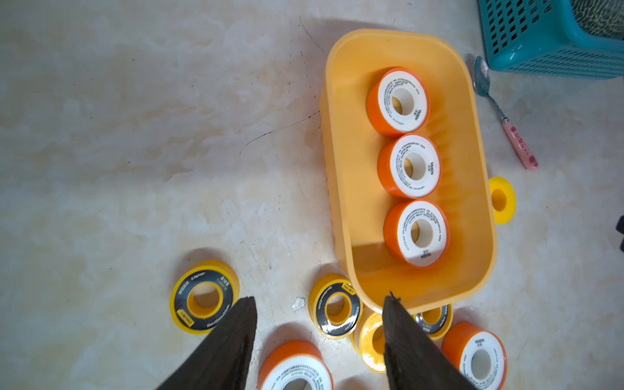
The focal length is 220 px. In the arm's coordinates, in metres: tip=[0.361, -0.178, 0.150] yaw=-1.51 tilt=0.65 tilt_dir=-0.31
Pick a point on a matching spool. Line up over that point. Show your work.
Matching spool: at (196, 316)
Where the gripper would land: (280, 259)
Gap right in the picture ≈ -0.072 m
Gap up in the picture ≈ -0.038 m
Picture right, in the arm's axes = (cos(yaw), sin(yaw)) = (cos(-1.51), sin(-1.51)) = (0.061, -0.998)
Picture up, in the arm's axes = (-sin(yaw), cos(yaw)) = (0.998, 0.061)
Move = gap right × picture right + gap up × picture up = -0.072 × (0.061, -0.998) + (-0.038) × (0.998, 0.061) = (-0.042, 0.070) m
Goal = tip + move = (0.361, -0.178) + (-0.042, 0.070) = (0.319, -0.108) m
Distance to move = √((-0.042)² + 0.070²) = 0.082 m
Lined up before moving (within 0.02 m)? 0.082 ≥ 0.02, so no
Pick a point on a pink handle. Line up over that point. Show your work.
Pink handle: at (527, 159)
Where the gripper would land: (280, 259)
Gap right in the picture ≈ 0.353 m
Gap up in the picture ≈ 0.116 m
Picture right, in the arm's axes = (cos(yaw), sin(yaw)) = (cos(-1.51), sin(-1.51)) = (0.061, -0.998)
Picture up, in the arm's axes = (-sin(yaw), cos(yaw)) = (0.998, 0.061)
Move = gap right × picture right + gap up × picture up = 0.353 × (0.061, -0.998) + 0.116 × (0.998, 0.061) = (0.137, -0.345) m
Goal = tip + move = (0.361, -0.178) + (0.137, -0.345) = (0.498, -0.523) m
Distance to move = √(0.137² + (-0.345)²) = 0.371 m
Lined up before moving (within 0.02 m)? 0.371 ≥ 0.02, so no
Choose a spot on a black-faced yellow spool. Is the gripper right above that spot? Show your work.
Black-faced yellow spool: at (334, 304)
Where the gripper would land: (280, 259)
Gap right in the picture ≈ 0.057 m
Gap up in the picture ≈ -0.046 m
Picture right, in the arm's axes = (cos(yaw), sin(yaw)) = (cos(-1.51), sin(-1.51)) = (0.061, -0.998)
Picture up, in the arm's axes = (-sin(yaw), cos(yaw)) = (0.998, 0.061)
Move = gap right × picture right + gap up × picture up = 0.057 × (0.061, -0.998) + (-0.046) × (0.998, 0.061) = (-0.042, -0.060) m
Goal = tip + move = (0.361, -0.178) + (-0.042, -0.060) = (0.319, -0.238) m
Distance to move = √((-0.042)² + (-0.060)²) = 0.073 m
Lined up (within 0.02 m)? 0.073 ≥ 0.02, so no
